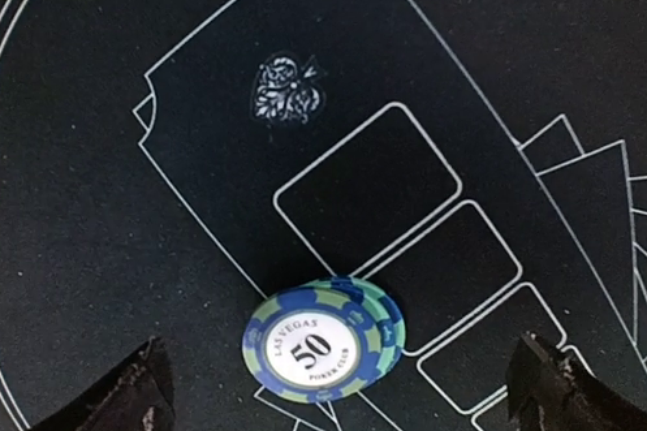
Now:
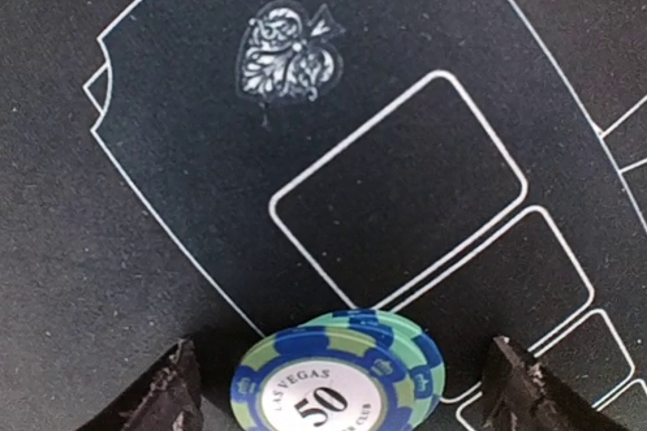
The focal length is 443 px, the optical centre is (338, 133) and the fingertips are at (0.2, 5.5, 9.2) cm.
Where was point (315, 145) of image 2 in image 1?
[306, 155]
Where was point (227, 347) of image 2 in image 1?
[238, 307]
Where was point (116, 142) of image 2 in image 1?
[158, 152]
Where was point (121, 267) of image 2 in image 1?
[158, 247]
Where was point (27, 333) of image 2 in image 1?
[71, 308]
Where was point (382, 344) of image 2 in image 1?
[355, 300]
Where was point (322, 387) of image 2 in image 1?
[311, 334]
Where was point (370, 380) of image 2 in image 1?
[347, 328]
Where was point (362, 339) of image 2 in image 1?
[341, 296]
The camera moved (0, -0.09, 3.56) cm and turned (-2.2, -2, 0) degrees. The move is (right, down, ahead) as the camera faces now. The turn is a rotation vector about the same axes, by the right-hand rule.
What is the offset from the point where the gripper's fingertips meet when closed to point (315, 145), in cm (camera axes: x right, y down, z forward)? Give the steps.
In image 1: (306, 155)
Lens distortion: small
With the camera's turn undone = (306, 155) rotated by (2.2, 2, 0) degrees = (322, 138)
Disparity in x = 322 - 315 = 7 px, too small to triangulate
Depth by eye ≈ 8.6 cm
Right of the camera = (x - centre x) × depth / focal length = (315 - 338) × 8.6 / 443 = -0.4 cm
Down from the camera = (y - centre y) × depth / focal length = (145 - 133) × 8.6 / 443 = 0.2 cm
Offset = (right, down, depth) - fingertips = (-0.4, 0.2, 8.6) - (0.2, 5.5, 9.2) = (-0.6, -5.3, -0.6) cm
Between the fingers? no
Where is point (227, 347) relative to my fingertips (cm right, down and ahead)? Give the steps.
In image 1: (238, 307)
Lens distortion: significant, but it mostly cancels in the depth
With the camera's turn undone = (238, 307) rotated by (2.2, 2, 0) degrees = (255, 286)
Disparity in y = 286 - 347 = -61 px
Pixels from centre = 286 - 133 = 153 px
Depth = (focal length × move down - pixels from centre × move ahead) / disparity = (443 × (-0.09) - 153 × 3.56) / (-61) = (-39.87 - 544.68) / (-61) = -584.55 / (-61) = 9.6 cm
Right of the camera ≈ -2.7 cm
Down from the camera ≈ 5.1 cm
Offset = (right, down, depth) - fingertips = (-2.7, 5.1, 9.6) - (0.2, 5.5, 9.2) = (-2.9, -0.4, 0.4) cm
Between the fingers? maybe
